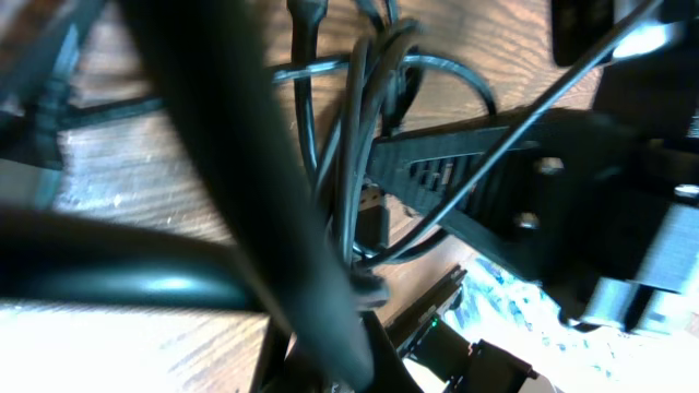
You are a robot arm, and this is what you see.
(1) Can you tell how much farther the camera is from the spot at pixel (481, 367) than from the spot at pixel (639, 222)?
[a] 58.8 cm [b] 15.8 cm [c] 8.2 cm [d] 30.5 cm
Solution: d
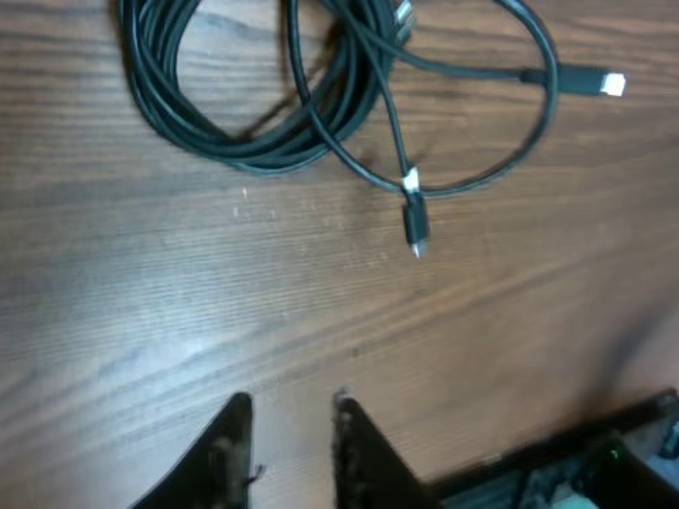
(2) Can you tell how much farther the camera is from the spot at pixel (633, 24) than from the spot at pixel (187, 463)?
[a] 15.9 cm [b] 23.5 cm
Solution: b
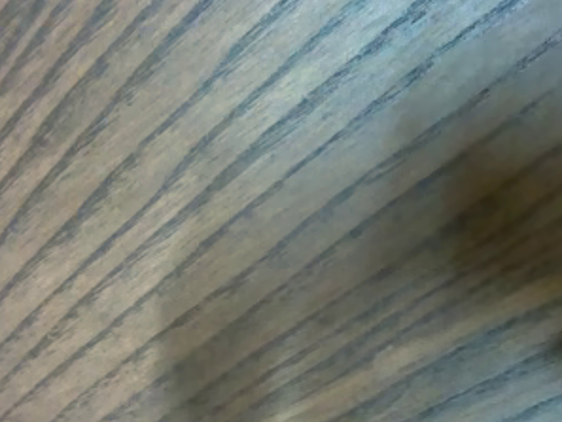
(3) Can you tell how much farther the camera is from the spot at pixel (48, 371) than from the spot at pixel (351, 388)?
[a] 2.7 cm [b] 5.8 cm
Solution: a
